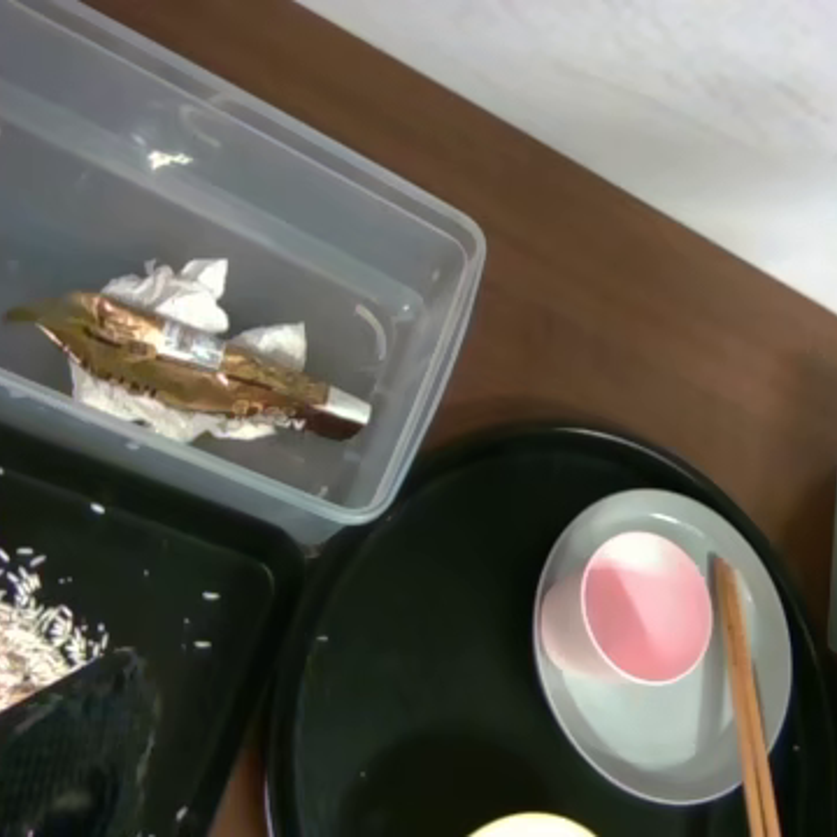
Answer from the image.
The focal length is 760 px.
### how far in front of the tool tip is the wooden chopstick at column 752, row 780, along the approach
Roughly is fine.
About 235mm

### Estimate how far the white tissue at column 173, row 294 sits to the left or right of the gripper tips. Roughly is fine.
182mm left

### How much should the hand move up or down, in its own frame, to line up with the shallow black tray at column 421, row 747? Roughly is fine.
265mm down

